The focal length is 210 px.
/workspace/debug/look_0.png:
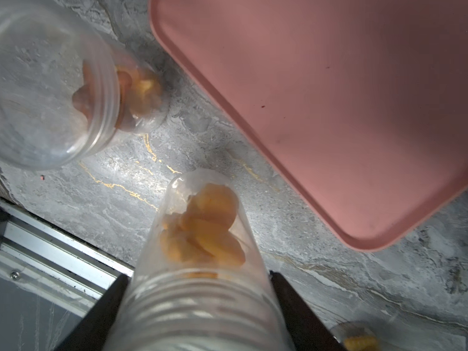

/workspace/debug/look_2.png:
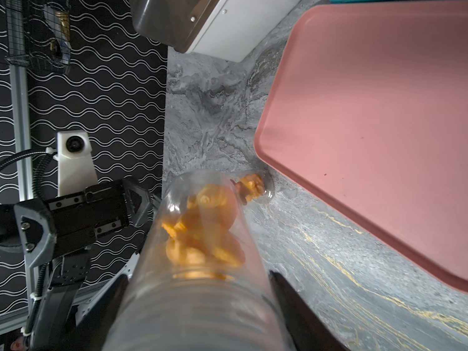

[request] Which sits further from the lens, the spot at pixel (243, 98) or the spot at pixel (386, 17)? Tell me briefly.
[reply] It's the spot at pixel (243, 98).
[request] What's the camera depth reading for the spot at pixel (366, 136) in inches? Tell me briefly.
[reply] Looks like 11.1 in.
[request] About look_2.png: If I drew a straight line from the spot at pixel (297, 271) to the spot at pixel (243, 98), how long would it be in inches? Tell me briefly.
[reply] Roughly 12.0 in in a straight line.
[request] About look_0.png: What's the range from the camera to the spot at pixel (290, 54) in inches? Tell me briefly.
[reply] I'd say 7.5 in.
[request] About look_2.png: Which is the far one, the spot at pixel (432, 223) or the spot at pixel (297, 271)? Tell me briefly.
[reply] the spot at pixel (297, 271)
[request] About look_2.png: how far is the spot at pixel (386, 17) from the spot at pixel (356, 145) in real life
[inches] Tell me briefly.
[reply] 5.3 in
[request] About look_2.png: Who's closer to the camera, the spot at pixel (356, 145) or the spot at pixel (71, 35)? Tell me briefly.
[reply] Closer: the spot at pixel (356, 145)
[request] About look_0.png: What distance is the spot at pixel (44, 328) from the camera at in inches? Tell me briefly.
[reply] About 9.2 in from the camera.
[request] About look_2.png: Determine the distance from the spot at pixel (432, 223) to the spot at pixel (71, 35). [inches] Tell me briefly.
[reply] ~32.0 in
